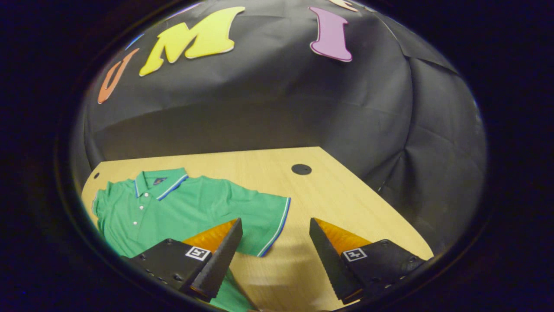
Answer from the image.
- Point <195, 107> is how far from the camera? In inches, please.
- Around 12.0in.
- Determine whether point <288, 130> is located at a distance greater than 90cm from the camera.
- No
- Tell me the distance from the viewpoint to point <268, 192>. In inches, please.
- I'd say 11.1in.
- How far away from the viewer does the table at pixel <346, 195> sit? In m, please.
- About 0.277m.
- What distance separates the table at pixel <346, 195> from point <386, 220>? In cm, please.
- Approximately 12.4cm.
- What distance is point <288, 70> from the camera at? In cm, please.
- Point <288, 70> sits about 29.1cm away.
